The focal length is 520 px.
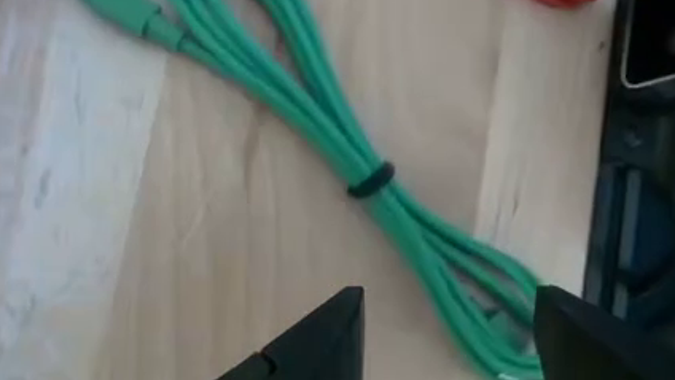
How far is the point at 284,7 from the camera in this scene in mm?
142

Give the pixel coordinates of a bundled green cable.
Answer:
(363, 183)

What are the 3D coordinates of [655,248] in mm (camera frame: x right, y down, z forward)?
(114, 21, 171)

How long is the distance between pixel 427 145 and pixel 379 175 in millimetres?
22

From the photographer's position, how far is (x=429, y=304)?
0.150 metres

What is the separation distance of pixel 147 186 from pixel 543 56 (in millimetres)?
129

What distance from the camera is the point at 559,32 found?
6.72 inches

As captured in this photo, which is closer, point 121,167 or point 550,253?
point 121,167

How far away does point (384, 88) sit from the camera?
0.503ft

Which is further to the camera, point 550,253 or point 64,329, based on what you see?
point 550,253

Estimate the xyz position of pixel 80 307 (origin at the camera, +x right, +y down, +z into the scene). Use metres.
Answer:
(-0.061, 0.028, 0.129)

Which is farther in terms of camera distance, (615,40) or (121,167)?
(615,40)

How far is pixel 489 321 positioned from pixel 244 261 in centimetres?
7.3

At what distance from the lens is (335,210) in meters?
0.146

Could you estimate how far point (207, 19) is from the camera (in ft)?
0.452

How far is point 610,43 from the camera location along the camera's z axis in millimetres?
176

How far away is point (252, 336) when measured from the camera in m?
0.138

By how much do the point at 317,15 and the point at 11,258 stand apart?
98 mm
